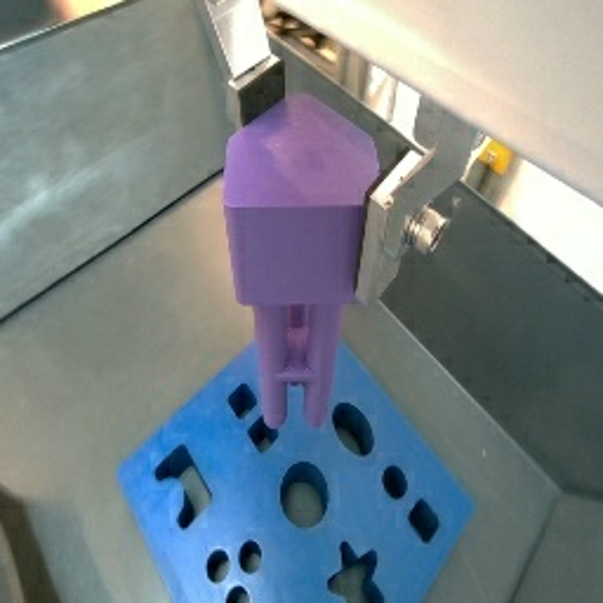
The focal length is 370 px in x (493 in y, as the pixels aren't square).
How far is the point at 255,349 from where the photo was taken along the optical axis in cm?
38.5

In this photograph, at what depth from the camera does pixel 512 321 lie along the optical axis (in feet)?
1.201

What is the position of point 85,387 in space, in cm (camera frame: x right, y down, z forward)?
(-23.5, 7.3, 41.1)

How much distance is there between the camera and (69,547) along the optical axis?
13.37 inches

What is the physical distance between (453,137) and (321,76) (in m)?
0.388

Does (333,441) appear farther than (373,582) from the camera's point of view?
Yes

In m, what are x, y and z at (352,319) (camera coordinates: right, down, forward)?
(0.073, 0.017, 0.469)

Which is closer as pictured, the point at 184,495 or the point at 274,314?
the point at 274,314

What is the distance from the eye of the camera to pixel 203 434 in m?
0.343

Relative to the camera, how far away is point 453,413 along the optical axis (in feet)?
1.373

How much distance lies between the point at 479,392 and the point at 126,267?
457 millimetres

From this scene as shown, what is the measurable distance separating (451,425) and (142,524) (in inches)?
12.75

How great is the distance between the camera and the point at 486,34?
0.203 feet

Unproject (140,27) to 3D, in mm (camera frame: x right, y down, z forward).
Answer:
(-201, -267, 472)

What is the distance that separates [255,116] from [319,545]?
0.876ft

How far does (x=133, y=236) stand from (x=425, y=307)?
0.396 meters

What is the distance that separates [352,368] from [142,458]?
0.691 feet

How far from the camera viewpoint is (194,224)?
528 millimetres

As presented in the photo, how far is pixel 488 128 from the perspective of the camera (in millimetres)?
68

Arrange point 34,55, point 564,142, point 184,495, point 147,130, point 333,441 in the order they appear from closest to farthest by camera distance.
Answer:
point 564,142
point 184,495
point 333,441
point 34,55
point 147,130

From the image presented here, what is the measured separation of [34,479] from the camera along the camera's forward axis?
365 millimetres

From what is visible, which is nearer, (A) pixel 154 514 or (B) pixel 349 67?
(A) pixel 154 514

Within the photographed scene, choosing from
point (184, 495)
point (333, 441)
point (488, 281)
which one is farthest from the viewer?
point (488, 281)
